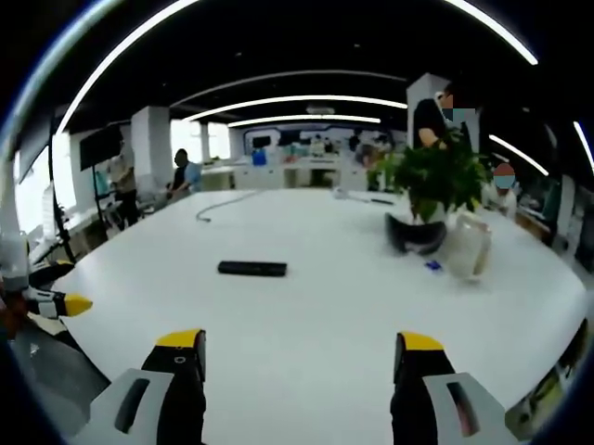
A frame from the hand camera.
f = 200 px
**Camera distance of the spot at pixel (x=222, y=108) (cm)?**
375.4 cm from the camera.

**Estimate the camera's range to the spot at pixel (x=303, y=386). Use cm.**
Roughly 18.2 cm.

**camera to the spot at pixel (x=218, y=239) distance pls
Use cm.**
Around 54.5 cm.

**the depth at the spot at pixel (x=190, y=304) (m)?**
The spot at pixel (x=190, y=304) sits about 0.304 m away.

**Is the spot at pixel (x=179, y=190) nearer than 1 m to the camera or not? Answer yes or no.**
No

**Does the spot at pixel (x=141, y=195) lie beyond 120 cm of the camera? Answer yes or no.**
Yes

